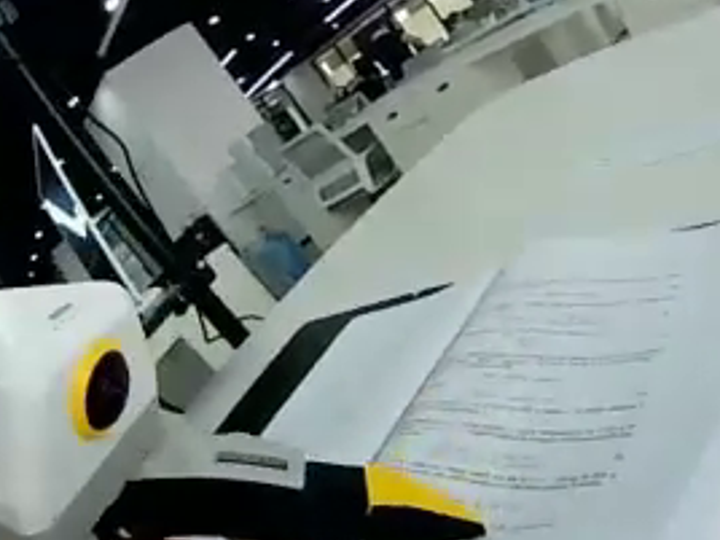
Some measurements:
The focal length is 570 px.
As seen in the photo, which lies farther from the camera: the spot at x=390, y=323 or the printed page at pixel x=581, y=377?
the spot at x=390, y=323
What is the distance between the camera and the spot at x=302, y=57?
5.68m
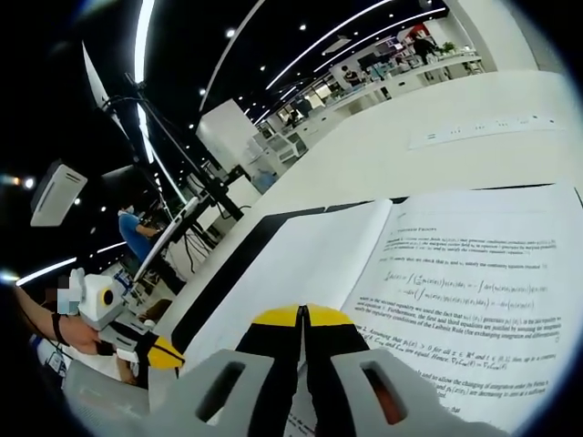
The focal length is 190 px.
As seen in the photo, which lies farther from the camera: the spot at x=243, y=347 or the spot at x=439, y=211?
the spot at x=439, y=211
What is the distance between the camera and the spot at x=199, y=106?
3.46m
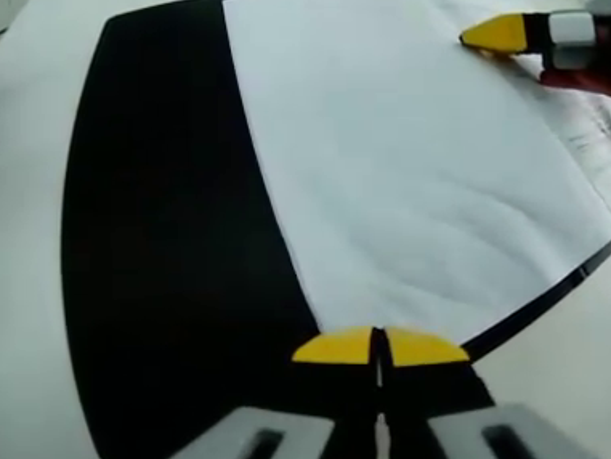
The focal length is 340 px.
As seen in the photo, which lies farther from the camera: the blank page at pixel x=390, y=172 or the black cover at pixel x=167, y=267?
the blank page
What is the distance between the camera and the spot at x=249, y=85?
0.19m
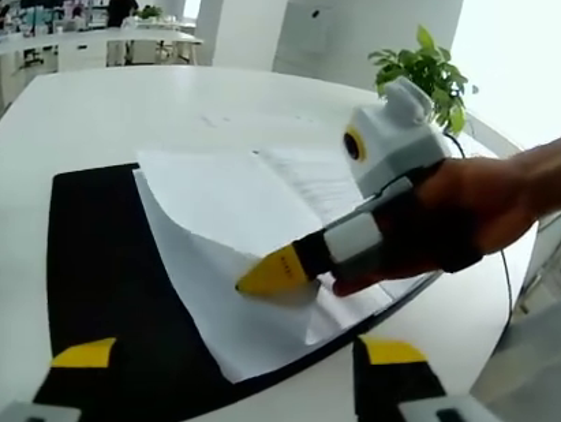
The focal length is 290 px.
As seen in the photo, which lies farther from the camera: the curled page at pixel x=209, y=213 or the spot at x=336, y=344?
the curled page at pixel x=209, y=213
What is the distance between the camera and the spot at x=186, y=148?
0.42m
